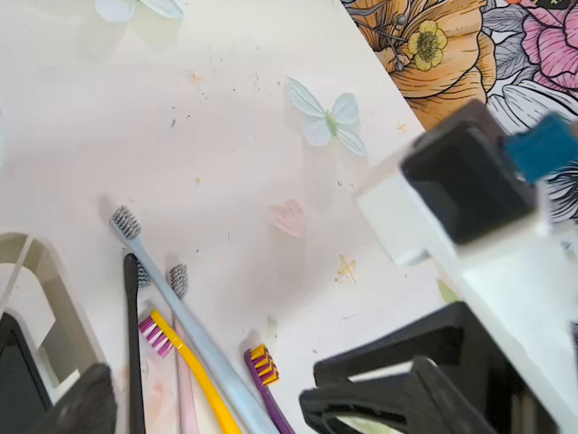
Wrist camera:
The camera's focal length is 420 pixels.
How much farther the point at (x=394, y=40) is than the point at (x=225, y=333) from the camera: 32.6 cm.
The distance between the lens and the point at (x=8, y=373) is 21.1 cm.
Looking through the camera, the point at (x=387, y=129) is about 51.7 cm away.
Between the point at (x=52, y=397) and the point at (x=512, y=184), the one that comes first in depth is the point at (x=512, y=184).
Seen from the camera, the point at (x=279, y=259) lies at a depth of 34.9 cm.
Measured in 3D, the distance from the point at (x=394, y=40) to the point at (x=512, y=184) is 56.8 cm.
